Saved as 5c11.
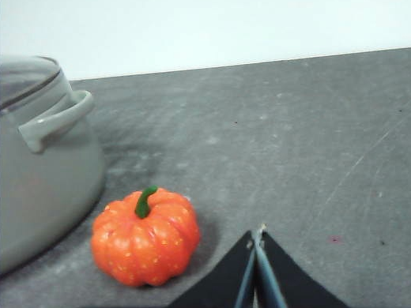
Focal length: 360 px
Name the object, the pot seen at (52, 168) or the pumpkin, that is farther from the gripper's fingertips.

the pot

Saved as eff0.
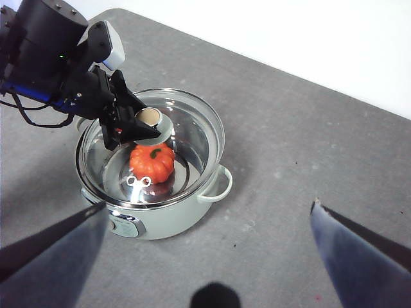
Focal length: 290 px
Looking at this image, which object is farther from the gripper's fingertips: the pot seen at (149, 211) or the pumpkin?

the pumpkin

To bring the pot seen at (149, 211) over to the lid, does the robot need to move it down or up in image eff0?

up

